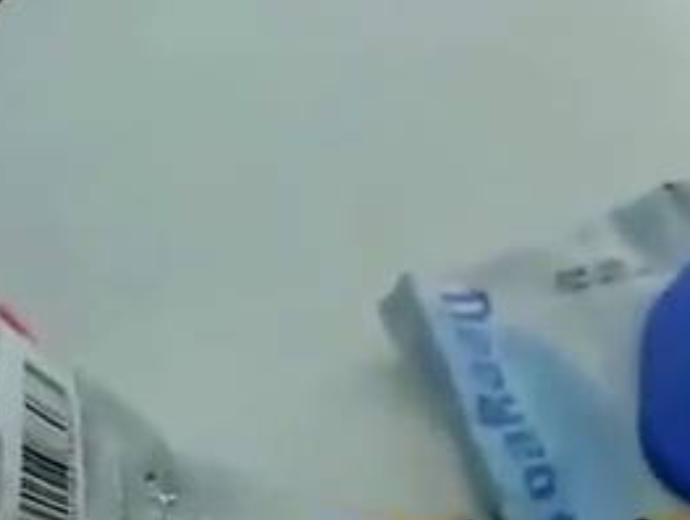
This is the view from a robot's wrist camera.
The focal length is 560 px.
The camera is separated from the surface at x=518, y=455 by 11.5 centimeters.
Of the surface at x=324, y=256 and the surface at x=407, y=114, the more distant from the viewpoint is the surface at x=407, y=114.
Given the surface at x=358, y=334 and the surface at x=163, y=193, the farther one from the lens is the surface at x=163, y=193.
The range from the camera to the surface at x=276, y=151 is 22.2 centimeters.
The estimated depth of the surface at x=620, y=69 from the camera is 21.5 centimeters.
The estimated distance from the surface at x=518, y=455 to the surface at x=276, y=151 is 15.3 centimeters.
